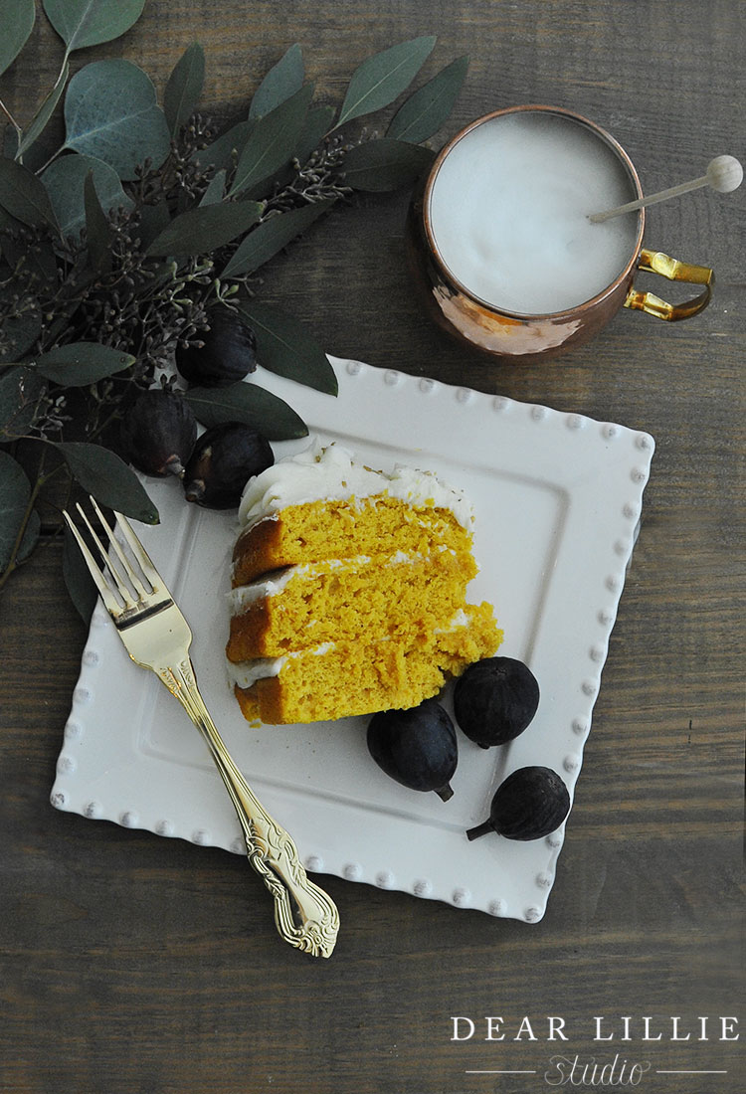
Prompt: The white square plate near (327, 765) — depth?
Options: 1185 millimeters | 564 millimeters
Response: 564 millimeters

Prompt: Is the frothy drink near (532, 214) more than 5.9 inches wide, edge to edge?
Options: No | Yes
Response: No

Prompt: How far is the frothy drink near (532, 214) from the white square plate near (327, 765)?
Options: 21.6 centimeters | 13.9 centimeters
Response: 21.6 centimeters

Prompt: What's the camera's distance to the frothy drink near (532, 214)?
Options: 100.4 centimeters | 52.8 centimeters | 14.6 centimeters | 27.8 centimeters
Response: 52.8 centimeters

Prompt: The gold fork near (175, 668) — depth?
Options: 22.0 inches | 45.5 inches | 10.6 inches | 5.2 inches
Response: 22.0 inches

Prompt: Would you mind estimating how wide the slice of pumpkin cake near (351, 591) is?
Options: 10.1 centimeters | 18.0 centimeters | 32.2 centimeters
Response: 10.1 centimeters

